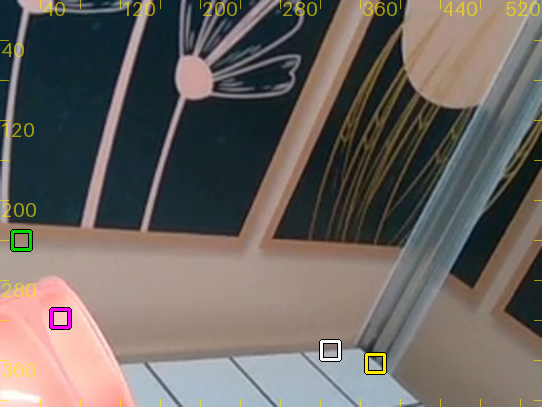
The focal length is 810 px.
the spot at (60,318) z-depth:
0.094 m.
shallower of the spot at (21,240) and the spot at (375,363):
The spot at (21,240).
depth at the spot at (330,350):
0.865 m.
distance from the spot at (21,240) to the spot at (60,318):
0.526 m.
